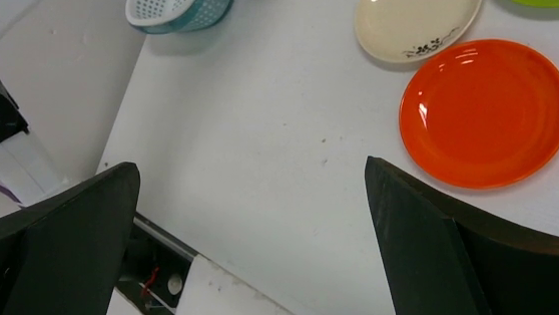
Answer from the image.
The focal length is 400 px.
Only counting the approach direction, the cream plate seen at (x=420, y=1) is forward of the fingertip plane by three hundred nineteen millimetres.
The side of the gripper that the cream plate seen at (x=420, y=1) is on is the right.
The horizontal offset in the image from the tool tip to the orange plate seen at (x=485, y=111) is two hundred eighteen millimetres to the right.
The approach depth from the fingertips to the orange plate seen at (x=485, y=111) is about one hundred sixty-five millimetres.
